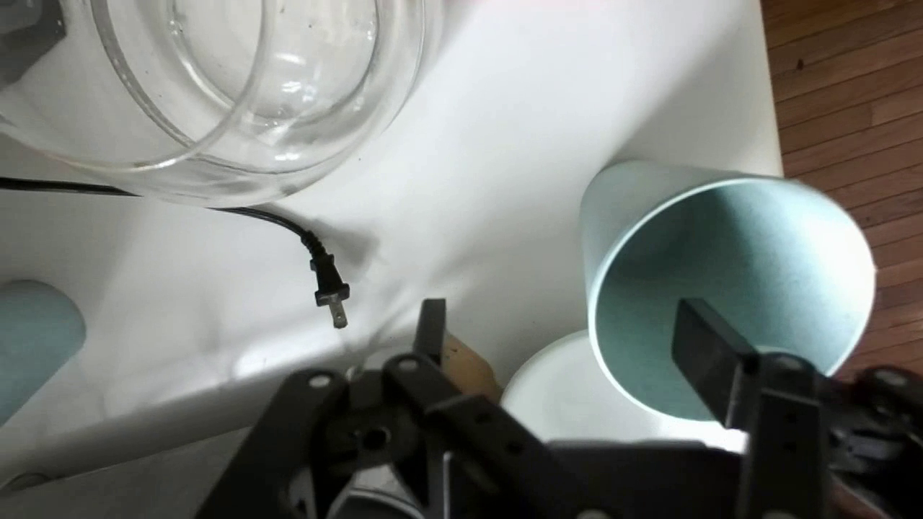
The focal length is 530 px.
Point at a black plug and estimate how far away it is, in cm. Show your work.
Position in the image: (332, 294)
Opposite edges: (326, 253), (337, 328)
Apparent size = √((337 - 326)² + (328 - 253)²) = 76 px
Real size ≈ 4.2 cm
Depth = focal length · real size / apparent size = 530 · 4.2 / 76 = 29.3 cm
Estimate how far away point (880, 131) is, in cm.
113.7
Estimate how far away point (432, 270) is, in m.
0.307
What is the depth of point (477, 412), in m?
0.095
